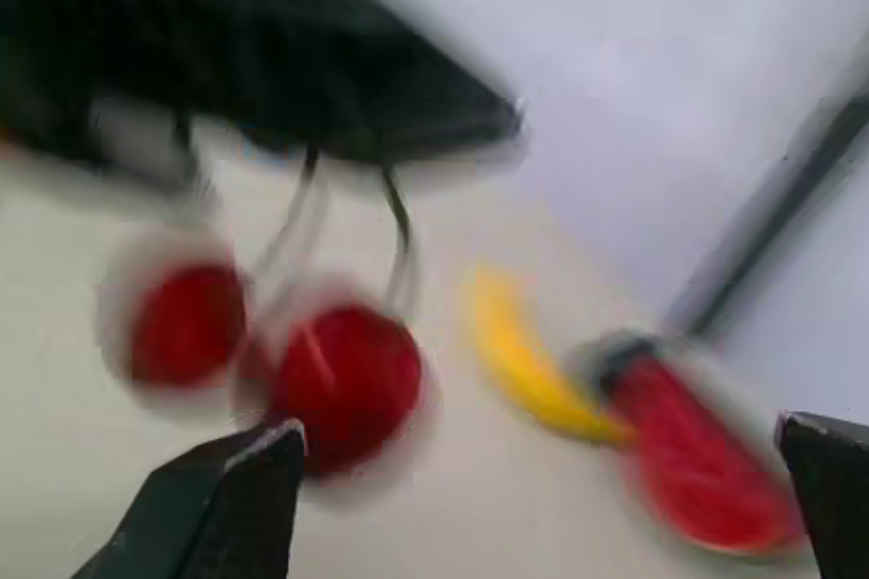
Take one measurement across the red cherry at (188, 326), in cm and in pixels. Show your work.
Actual span ≈ 2.2 cm
Edge pixels: (188, 266), (188, 388)
Span in pixels = 388 - 266 = 122 px
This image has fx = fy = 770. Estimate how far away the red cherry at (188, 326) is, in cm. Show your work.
Depth = focal length * actual span / span in pixels = 770 * 2.2 / 122 = 13.9 cm
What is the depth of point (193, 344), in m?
0.14
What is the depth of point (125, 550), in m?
0.06
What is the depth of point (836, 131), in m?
0.72
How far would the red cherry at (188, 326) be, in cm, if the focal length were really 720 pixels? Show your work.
Depth = focal length * actual span / span in pixels = 720 * 2.2 / 122 = 13.0 cm
